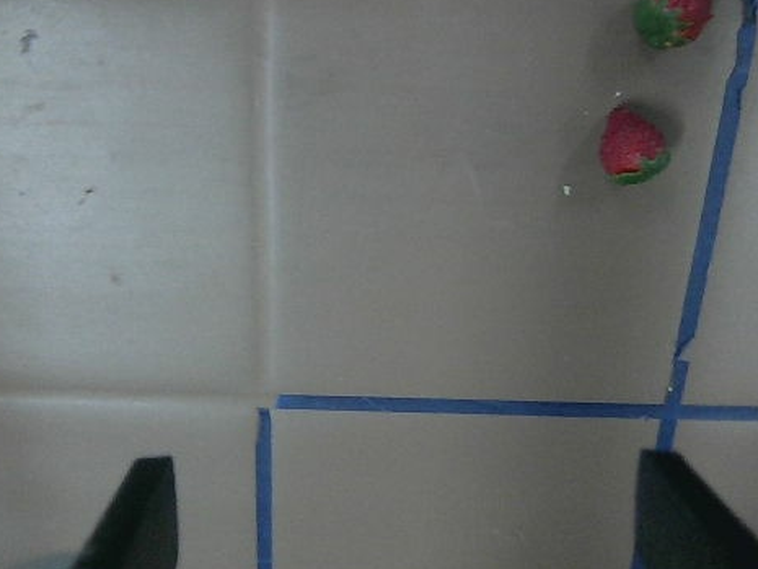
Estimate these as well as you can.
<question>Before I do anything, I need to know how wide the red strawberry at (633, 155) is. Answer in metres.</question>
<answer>0.032 m</answer>
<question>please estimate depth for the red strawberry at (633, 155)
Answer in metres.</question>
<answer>0.361 m</answer>
